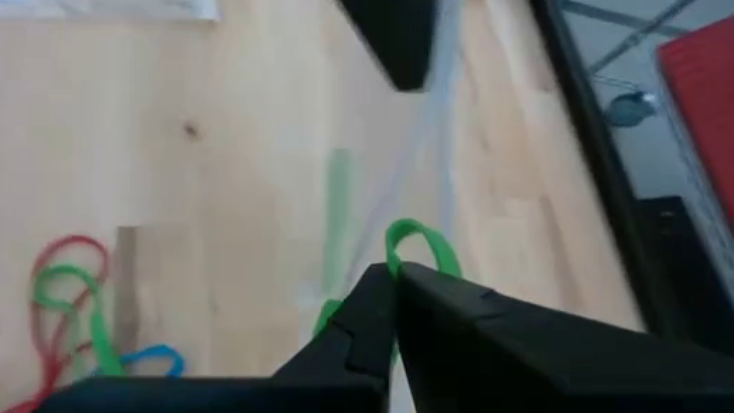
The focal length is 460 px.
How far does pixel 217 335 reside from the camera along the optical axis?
229 mm

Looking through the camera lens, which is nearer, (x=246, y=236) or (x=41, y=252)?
(x=41, y=252)

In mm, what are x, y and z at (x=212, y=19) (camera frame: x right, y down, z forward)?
(-102, -124, 297)

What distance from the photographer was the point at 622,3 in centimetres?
209.9

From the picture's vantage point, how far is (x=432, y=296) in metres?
0.081

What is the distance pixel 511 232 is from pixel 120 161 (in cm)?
25.9

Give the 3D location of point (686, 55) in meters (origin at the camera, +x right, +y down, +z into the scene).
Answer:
(0.789, -0.373, 1.157)

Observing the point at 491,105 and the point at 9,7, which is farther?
the point at 491,105

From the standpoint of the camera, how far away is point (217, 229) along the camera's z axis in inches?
9.79

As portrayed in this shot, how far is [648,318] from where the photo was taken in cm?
35.5

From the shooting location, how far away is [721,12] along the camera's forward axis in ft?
3.819

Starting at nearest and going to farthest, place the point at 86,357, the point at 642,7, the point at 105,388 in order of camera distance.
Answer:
1. the point at 105,388
2. the point at 86,357
3. the point at 642,7

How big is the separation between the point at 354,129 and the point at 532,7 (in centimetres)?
26.2

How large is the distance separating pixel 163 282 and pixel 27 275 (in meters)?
0.059

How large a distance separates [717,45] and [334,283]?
1.281 metres

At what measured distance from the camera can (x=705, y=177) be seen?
109.2 cm

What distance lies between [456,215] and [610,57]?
1.233 m

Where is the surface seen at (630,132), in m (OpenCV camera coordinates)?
(0.930, -0.264, 1.656)

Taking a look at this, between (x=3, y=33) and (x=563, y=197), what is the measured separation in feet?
1.281

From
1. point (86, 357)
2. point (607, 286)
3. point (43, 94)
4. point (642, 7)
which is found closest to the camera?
point (86, 357)

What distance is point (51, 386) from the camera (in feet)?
0.635

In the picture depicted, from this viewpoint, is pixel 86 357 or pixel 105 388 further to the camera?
pixel 86 357

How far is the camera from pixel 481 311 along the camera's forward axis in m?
0.069
